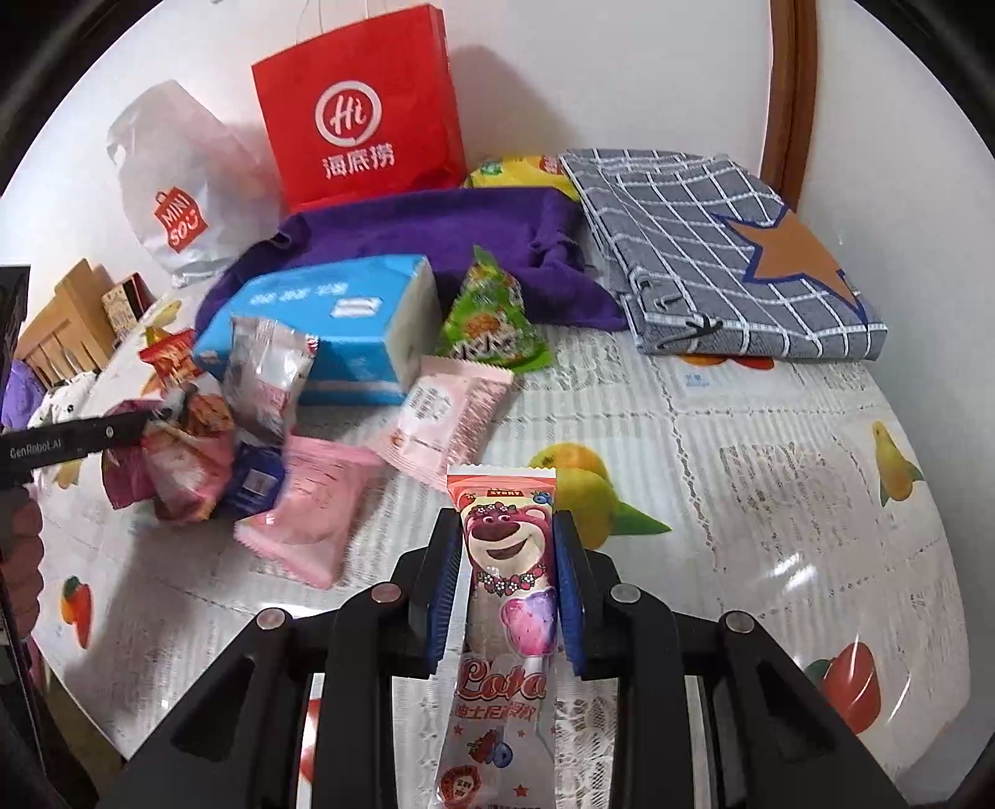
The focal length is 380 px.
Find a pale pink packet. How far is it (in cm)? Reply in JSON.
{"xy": [436, 430], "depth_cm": 18.7}
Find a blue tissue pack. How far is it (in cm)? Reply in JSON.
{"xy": [371, 313], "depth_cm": 18.4}
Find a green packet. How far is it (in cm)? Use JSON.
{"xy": [485, 327], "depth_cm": 20.5}
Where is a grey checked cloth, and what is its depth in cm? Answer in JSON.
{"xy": [658, 211], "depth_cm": 32.5}
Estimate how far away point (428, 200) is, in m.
0.377
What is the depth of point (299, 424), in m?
0.216
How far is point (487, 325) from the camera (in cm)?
20.4
